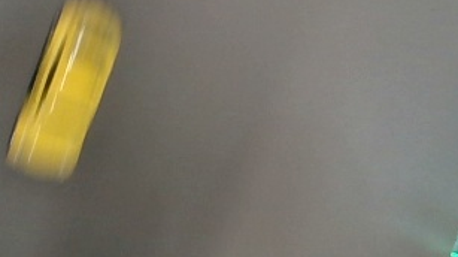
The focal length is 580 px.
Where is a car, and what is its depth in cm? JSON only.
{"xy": [66, 87], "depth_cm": 37.0}
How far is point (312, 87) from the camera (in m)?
0.483
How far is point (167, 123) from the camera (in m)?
0.441
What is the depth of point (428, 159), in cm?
54.7
